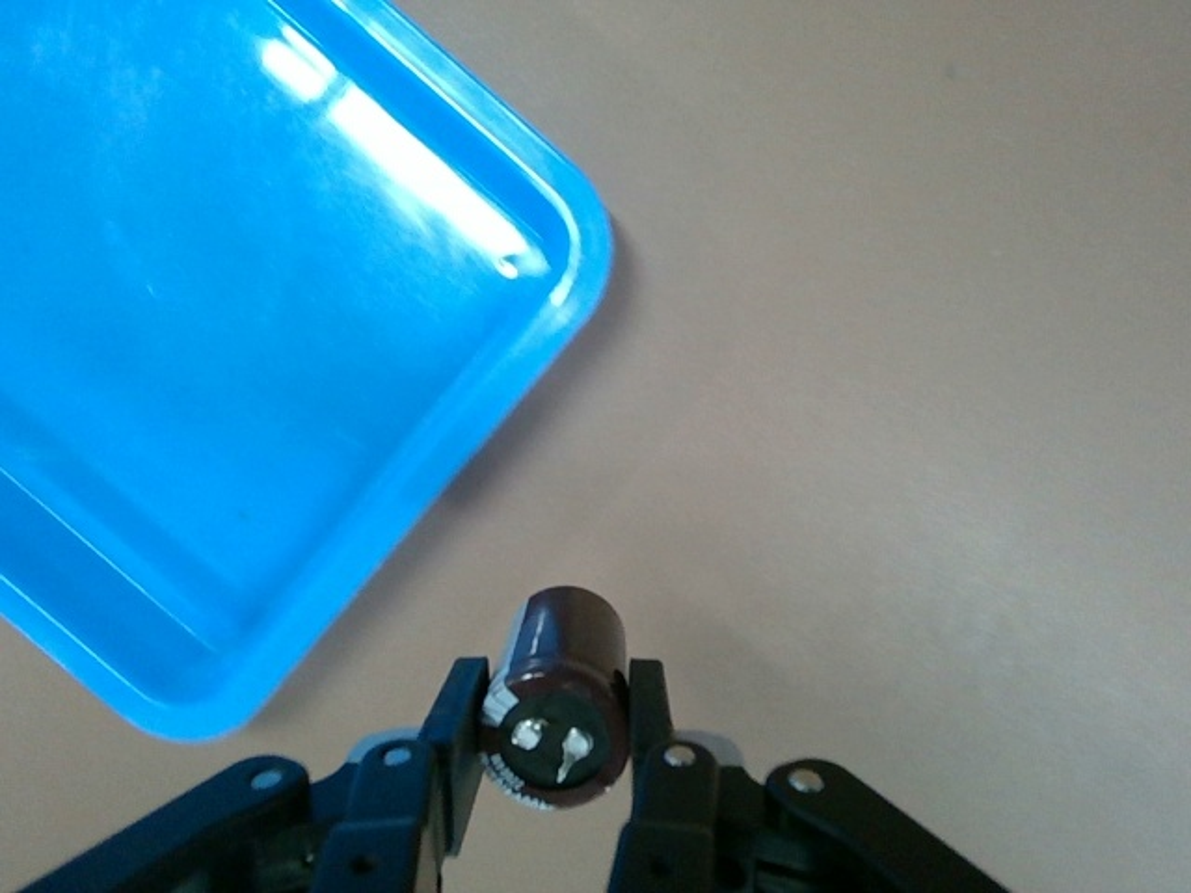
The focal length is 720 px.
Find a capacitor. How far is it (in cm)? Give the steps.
Location: (555, 706)
Endpoints: (486, 697), (626, 697)
Apparent span = 626 − 486 = 140 px
Physical span ≈ 2.7 cm
Distance = focal length × physical span / apparent span = 720 × 2.7 / 140 = 13.9 cm
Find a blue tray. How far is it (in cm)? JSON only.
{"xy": [294, 259], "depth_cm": 27.5}
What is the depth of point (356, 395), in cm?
28.0
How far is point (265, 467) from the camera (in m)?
0.28
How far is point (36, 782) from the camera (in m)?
0.31
